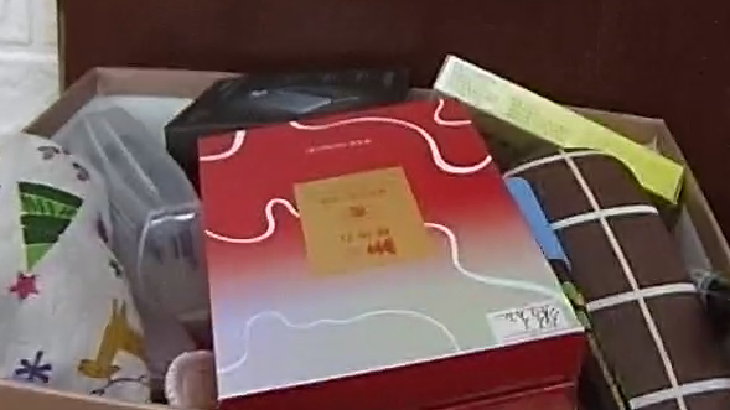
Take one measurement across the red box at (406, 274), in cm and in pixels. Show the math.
True span ≈ 10.1 cm
Edge pixels: (211, 295), (544, 260)
Span in pixels = sqrt((544 - 211)^2 + (295 - 260)^2) = 335 px
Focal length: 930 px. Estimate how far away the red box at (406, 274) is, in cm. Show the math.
Depth = focal length * true span / span in pixels = 930 * 10.1 / 335 = 28.0 cm
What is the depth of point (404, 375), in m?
0.25
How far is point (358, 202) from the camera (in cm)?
30.5
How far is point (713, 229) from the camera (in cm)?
35.3
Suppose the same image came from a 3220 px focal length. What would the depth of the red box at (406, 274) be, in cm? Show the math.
Depth = focal length * true span / span in pixels = 3220 * 10.1 / 335 = 97.1 cm
